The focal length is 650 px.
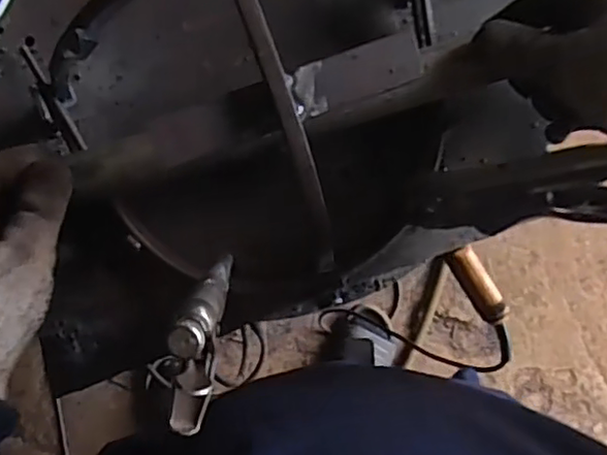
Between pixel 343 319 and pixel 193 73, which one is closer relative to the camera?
pixel 193 73

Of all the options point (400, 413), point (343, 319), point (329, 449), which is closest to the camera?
point (329, 449)

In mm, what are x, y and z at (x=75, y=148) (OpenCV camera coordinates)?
(-143, -50, 395)

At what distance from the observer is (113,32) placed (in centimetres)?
43.2

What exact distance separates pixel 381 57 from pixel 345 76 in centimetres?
2.1

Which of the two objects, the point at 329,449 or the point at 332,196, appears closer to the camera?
the point at 329,449

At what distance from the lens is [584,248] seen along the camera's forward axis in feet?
4.38

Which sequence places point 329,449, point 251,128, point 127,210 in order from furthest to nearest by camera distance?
point 127,210
point 251,128
point 329,449

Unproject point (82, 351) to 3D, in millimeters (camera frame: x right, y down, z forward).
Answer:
(-140, 78, 391)

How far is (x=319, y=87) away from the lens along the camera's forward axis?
33.9 centimetres

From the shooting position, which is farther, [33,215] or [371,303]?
[371,303]

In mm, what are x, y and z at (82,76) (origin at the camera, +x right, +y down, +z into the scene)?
(-149, -101, 427)

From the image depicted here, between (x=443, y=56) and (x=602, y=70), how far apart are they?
0.09 meters

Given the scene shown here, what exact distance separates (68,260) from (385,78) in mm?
224

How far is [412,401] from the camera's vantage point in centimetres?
29.4

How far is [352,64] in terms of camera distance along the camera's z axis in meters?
0.34

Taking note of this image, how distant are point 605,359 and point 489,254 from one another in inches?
11.85

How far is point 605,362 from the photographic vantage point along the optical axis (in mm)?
1315

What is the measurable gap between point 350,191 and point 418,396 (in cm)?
16.9

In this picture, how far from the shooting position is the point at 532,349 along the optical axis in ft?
4.24

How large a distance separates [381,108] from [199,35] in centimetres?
13.5

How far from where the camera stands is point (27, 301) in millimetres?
317

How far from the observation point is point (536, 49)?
376 millimetres
